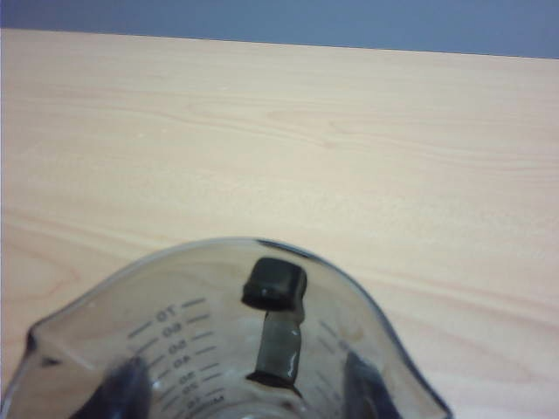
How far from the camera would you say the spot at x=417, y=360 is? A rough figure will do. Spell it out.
Fourteen centimetres.

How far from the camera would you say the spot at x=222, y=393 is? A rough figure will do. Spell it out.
Ten centimetres.

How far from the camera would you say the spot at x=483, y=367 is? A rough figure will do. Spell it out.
Fourteen centimetres.

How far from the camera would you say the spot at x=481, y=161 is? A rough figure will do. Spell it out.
Twenty-five centimetres.

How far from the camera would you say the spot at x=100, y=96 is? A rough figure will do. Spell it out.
Thirty-four centimetres.

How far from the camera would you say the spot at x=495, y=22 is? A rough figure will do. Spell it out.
Forty centimetres.

